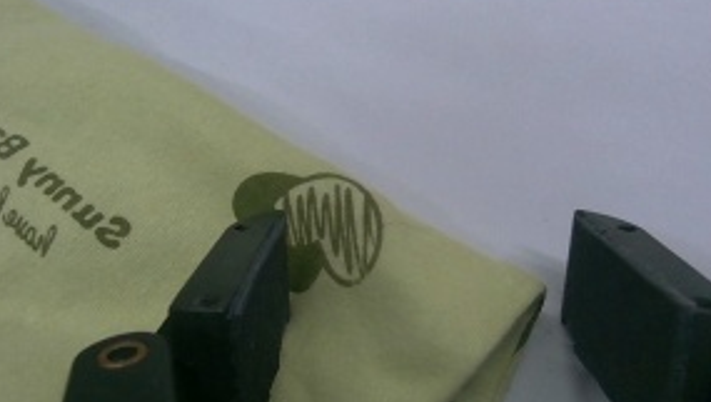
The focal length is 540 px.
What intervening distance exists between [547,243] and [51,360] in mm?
101

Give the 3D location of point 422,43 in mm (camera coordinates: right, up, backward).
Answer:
(19, 43, -151)

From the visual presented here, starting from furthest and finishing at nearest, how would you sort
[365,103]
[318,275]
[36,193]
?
[365,103]
[36,193]
[318,275]

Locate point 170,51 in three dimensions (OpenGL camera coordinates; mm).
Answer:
(-56, 45, -168)

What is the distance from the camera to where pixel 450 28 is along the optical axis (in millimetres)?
152

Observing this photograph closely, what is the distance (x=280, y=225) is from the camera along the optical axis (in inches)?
3.63

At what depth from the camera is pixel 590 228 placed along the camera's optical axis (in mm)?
85

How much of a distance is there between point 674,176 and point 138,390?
11.4 cm

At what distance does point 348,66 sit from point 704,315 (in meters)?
0.112

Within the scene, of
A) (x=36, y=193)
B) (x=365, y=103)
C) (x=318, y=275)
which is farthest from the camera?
(x=365, y=103)

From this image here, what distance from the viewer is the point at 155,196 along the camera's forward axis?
4.48 inches

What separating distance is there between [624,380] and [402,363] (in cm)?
3.3

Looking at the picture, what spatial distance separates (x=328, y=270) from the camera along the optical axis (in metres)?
0.098

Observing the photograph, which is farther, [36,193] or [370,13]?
[370,13]

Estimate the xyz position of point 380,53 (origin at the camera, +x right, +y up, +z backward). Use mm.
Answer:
(7, 41, -152)

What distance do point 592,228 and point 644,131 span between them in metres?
0.054

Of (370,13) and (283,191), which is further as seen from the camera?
(370,13)

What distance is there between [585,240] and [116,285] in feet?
0.280

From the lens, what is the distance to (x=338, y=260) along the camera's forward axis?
9.8 cm

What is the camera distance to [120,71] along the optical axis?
0.140 meters

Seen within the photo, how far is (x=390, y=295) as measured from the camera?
9.4 cm

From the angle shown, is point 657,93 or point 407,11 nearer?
point 657,93

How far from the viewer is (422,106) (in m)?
0.140
